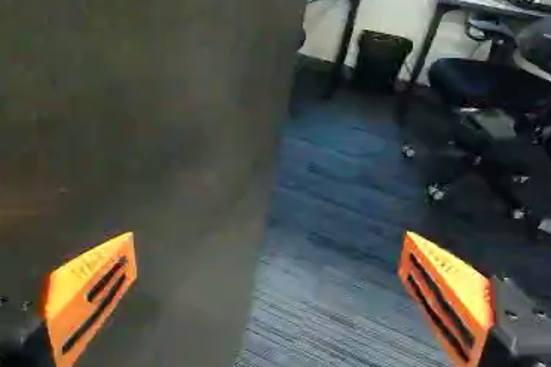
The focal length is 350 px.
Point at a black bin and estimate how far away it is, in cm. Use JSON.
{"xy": [383, 51], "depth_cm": 249.6}
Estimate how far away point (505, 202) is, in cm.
168.1
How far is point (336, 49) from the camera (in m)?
2.894
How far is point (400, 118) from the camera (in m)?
2.342
